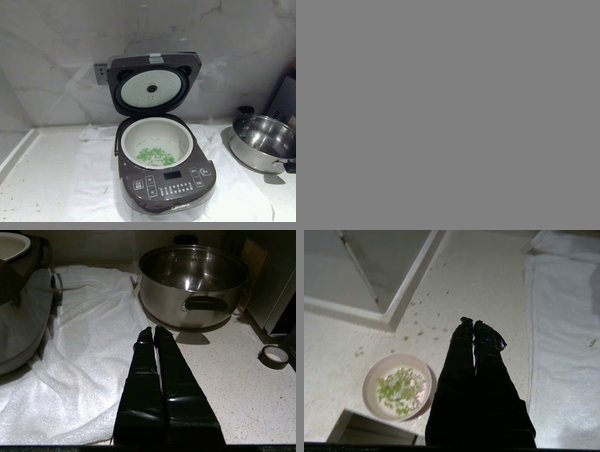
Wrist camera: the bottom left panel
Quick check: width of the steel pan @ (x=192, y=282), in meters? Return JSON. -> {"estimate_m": 0.223}
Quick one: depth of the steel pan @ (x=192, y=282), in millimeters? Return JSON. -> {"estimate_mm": 548}
